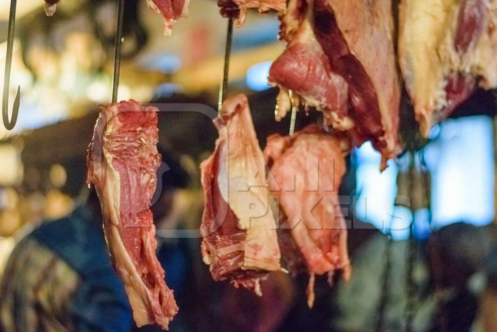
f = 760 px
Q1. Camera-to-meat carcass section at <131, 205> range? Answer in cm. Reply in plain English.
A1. Along the camera's viewing axis, the meat carcass section at <131, 205> is 111 cm out.

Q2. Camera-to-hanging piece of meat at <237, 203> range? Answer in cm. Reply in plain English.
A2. Along the camera's viewing axis, the hanging piece of meat at <237, 203> is 111 cm out.

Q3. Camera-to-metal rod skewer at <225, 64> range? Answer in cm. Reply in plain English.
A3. Along the camera's viewing axis, the metal rod skewer at <225, 64> is 117 cm out.

